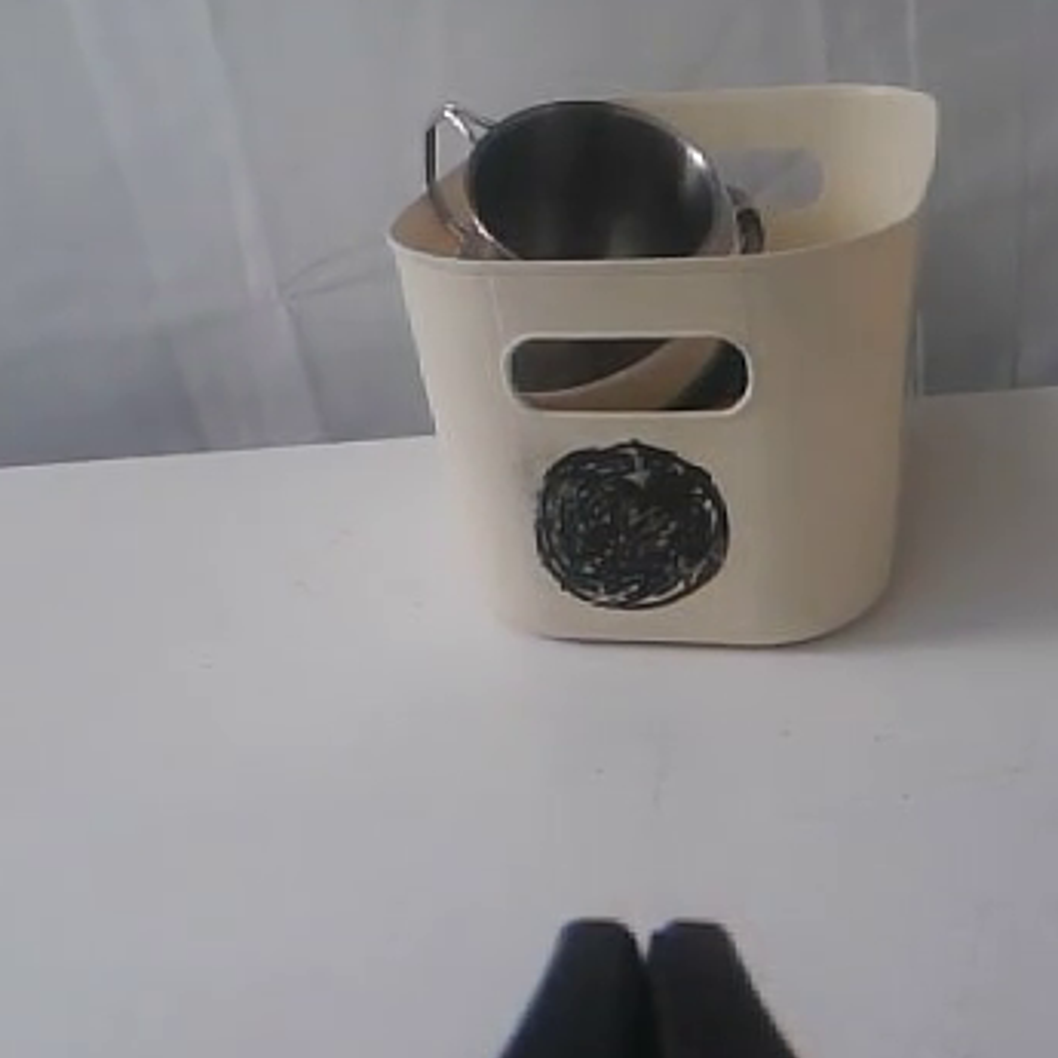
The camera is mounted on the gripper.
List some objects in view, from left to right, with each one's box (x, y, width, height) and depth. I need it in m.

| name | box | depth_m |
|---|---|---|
| beige storage basket | [393, 86, 545, 558] | 0.490 |
| stainless steel pot | [423, 101, 334, 160] | 0.509 |

